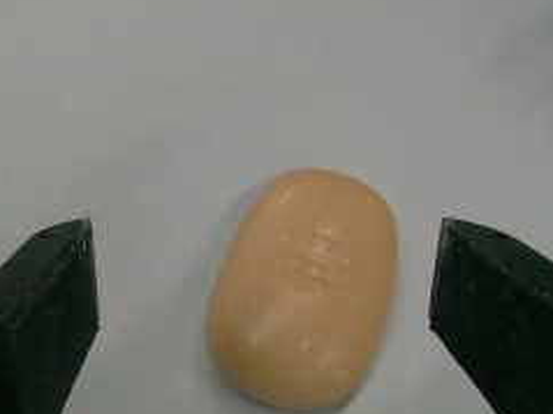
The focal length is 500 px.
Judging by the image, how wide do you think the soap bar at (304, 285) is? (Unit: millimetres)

That'd be about 57 mm.

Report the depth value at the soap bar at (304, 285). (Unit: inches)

Somewhere near 6.5 in.

